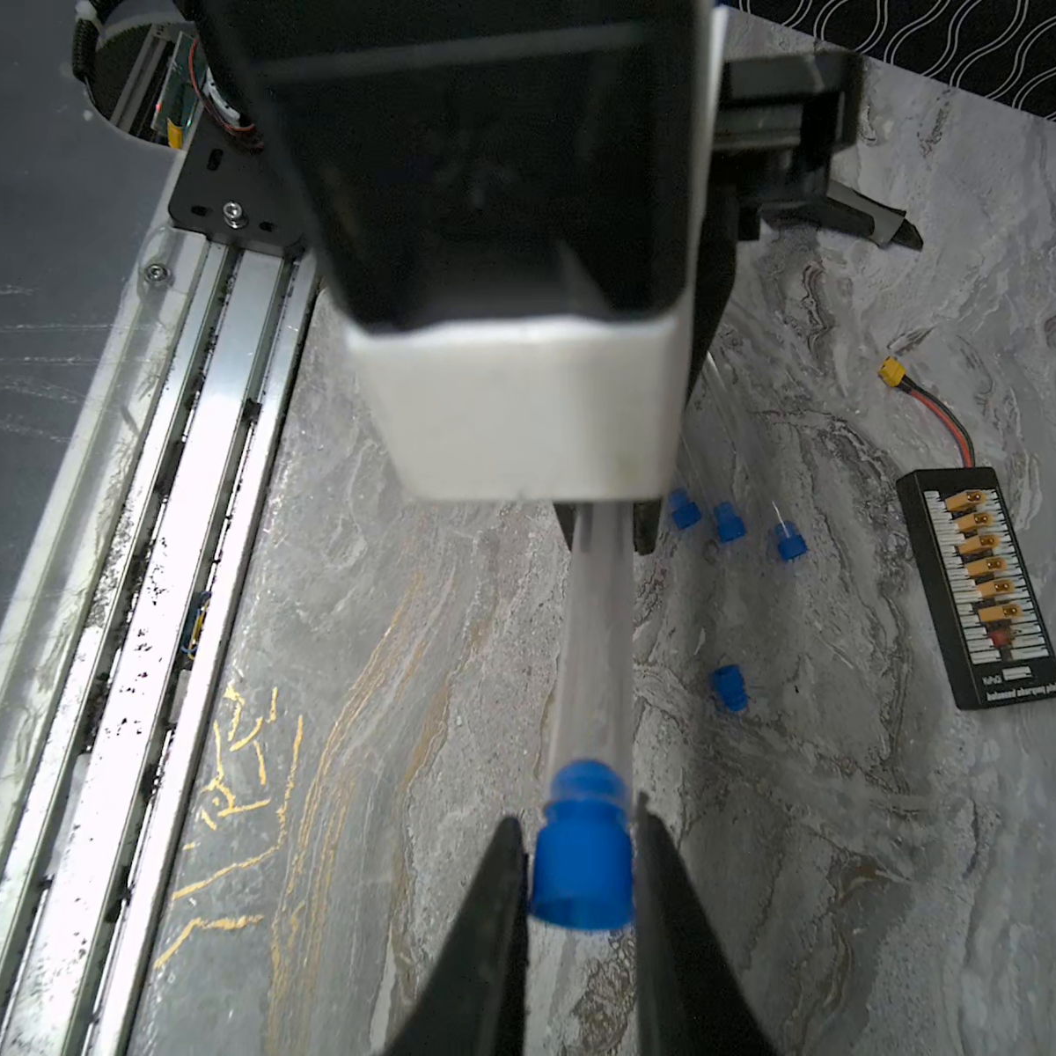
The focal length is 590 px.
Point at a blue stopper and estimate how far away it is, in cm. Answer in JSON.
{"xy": [583, 852], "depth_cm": 8.3}
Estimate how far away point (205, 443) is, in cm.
30.3
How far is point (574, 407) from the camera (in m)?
0.060
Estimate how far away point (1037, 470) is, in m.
0.450
